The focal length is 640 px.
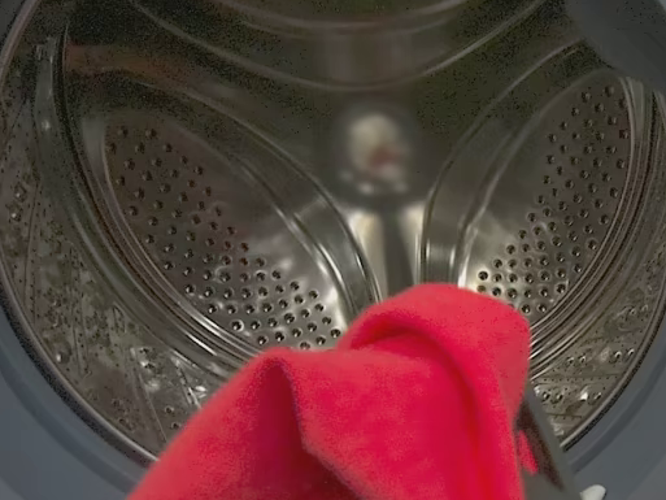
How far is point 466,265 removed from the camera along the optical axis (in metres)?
0.578

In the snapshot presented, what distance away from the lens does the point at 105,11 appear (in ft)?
1.881

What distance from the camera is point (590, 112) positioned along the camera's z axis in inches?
19.99

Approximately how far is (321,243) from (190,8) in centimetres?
21.2

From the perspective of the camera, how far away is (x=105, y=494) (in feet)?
1.007

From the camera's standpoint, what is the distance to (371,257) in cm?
60.6

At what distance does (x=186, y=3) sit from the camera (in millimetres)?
555

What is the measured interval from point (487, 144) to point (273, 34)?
18.9cm

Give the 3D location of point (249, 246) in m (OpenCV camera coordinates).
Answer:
(-0.071, -0.001, 0.625)

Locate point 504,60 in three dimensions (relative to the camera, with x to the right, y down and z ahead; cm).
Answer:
(13.7, -15.2, 50.8)

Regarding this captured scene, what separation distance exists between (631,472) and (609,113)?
347 millimetres

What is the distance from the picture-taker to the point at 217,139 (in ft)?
1.967

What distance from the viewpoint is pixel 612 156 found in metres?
0.517

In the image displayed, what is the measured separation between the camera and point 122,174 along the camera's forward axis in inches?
24.78

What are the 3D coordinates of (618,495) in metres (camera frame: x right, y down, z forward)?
(0.123, 0.108, 0.249)

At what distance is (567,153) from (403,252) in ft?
0.572

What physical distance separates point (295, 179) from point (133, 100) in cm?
14.5

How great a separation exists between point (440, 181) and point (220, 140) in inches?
7.55
